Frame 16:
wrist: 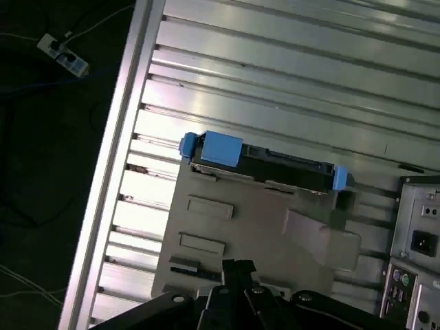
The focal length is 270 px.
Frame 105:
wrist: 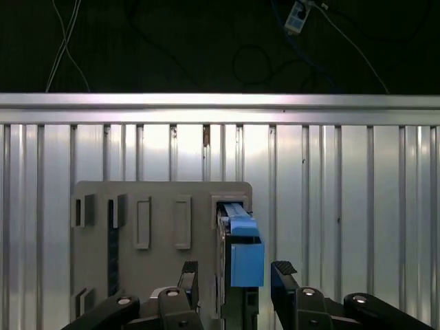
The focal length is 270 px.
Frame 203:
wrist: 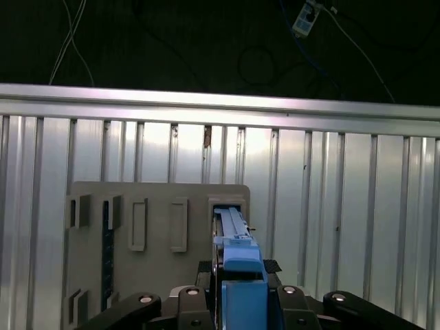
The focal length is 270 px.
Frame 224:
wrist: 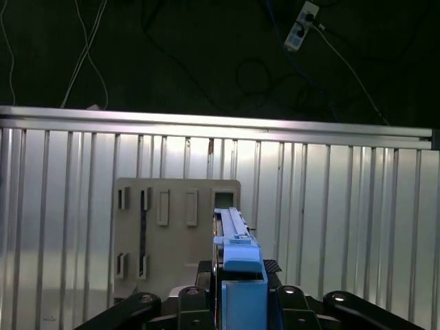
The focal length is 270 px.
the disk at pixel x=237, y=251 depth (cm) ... 13.0
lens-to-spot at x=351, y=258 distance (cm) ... 46.4
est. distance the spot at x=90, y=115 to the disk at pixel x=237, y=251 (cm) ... 42.0
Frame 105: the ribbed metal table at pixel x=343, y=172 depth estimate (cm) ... 33.1
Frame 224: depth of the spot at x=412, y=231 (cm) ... 46.5
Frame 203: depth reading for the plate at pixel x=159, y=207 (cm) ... 31.2
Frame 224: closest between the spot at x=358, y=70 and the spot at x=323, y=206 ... spot at x=323, y=206
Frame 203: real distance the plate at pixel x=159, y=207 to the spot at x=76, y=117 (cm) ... 14.6
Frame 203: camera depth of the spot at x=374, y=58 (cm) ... 116.7
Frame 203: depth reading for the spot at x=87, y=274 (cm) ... 31.2
